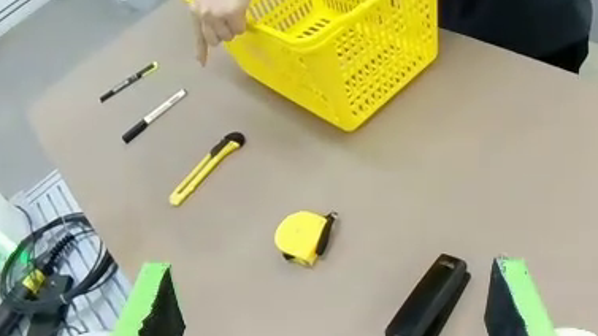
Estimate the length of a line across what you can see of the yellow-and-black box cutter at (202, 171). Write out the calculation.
True size ≈ 14.4 cm
Opposite edges: (172, 202), (241, 133)
Size in pixels = sqrt((241 - 172)^2 + (202 - 133)^2) = 98 px
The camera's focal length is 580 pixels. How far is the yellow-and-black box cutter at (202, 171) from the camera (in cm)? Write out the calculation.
Depth = focal length * true size / size in pixels = 580 * 14.4 / 98 = 85.2 cm
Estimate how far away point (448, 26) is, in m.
1.016
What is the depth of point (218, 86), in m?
0.968
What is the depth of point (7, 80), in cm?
347.2
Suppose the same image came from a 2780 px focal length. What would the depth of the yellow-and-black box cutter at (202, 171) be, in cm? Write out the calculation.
Depth = focal length * true size / size in pixels = 2780 * 14.4 / 98 = 408.5 cm
